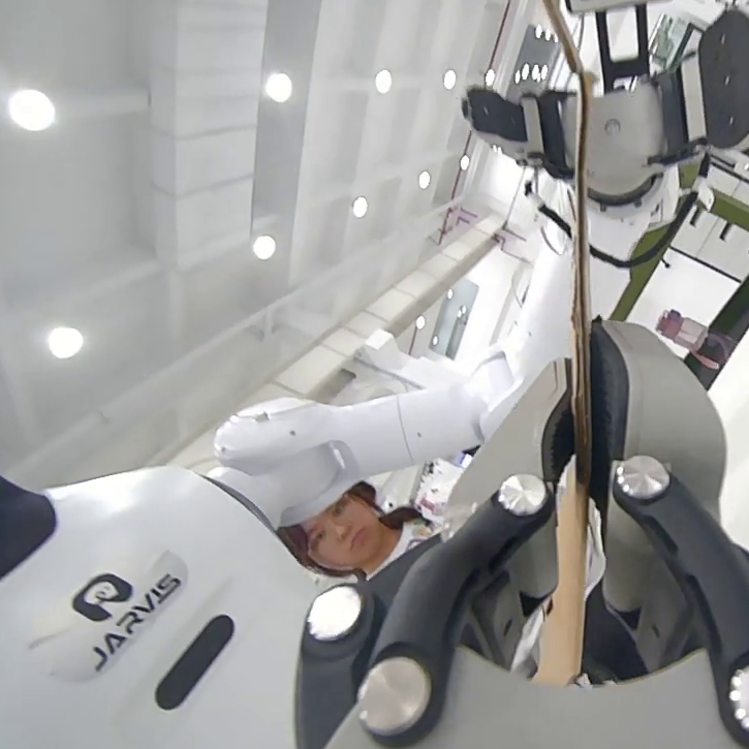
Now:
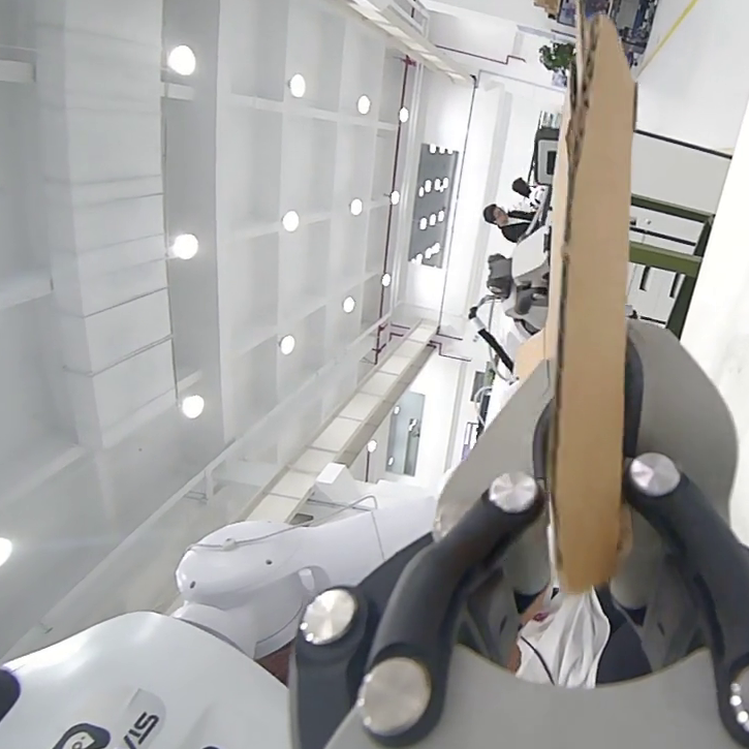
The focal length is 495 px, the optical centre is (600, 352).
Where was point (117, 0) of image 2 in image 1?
out of view
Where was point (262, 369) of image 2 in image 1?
[333, 225]
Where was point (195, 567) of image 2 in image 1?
[230, 434]
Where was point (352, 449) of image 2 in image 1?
[402, 322]
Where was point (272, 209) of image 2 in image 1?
[367, 65]
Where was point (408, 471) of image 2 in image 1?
[449, 354]
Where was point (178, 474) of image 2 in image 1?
[242, 306]
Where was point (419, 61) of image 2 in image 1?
out of view
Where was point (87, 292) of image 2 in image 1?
[181, 115]
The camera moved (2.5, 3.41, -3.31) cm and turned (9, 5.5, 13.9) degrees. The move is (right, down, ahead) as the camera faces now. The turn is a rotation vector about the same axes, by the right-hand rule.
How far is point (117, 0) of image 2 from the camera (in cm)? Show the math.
Match in image 1: out of view, so can't triangulate
Estimated depth ~ 309.4 cm
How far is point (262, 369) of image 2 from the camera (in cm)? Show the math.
Match in image 1: (333, 225)
Lens distortion: small
Without the rotation = (333, 225) rotated by (-9, -5.5, -13.9) degrees = (259, 375)
Disparity in y = 375 - 369 = 6 px, too small to triangulate
Estimated depth ~ 551.6 cm
